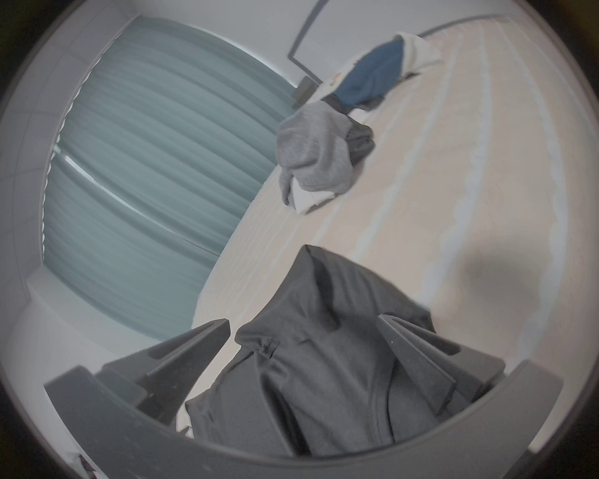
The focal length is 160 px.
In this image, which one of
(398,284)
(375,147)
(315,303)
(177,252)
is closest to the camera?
(398,284)

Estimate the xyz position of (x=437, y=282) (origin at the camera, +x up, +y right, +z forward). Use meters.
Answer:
(-0.028, 0.093, 0.085)

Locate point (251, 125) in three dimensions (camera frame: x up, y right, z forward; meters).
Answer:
(0.940, -0.388, 1.122)

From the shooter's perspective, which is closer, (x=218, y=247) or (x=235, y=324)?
(x=235, y=324)

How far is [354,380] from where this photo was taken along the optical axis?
9.0 cm

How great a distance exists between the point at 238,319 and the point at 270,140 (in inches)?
53.61

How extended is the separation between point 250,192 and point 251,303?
1.198 meters

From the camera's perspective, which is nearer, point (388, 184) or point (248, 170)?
point (388, 184)

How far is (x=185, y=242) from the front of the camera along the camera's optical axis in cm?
127.1

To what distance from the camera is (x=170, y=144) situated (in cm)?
95.5

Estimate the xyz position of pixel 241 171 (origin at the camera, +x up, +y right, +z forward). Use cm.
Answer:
(57.1, -48.0, 123.2)

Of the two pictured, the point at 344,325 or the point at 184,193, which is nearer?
the point at 344,325

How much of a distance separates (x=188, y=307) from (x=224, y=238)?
0.937 m

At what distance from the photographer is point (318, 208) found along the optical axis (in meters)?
0.261

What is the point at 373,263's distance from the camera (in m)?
0.135

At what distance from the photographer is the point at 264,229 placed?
466 mm

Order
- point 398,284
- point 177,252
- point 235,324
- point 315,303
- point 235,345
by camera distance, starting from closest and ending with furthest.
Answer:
point 398,284, point 315,303, point 235,345, point 235,324, point 177,252

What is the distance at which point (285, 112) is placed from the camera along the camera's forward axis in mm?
1220

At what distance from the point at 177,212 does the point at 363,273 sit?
59.93 inches

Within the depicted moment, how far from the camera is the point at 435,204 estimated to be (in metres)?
0.108

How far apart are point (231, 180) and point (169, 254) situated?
90.2 centimetres

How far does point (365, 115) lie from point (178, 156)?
1.389 meters

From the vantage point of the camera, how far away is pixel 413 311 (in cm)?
8.5
